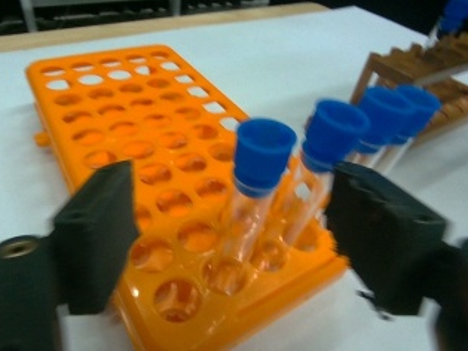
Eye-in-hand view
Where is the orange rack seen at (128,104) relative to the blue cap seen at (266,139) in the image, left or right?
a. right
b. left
b. left
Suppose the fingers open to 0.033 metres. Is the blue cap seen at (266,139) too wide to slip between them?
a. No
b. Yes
a. No
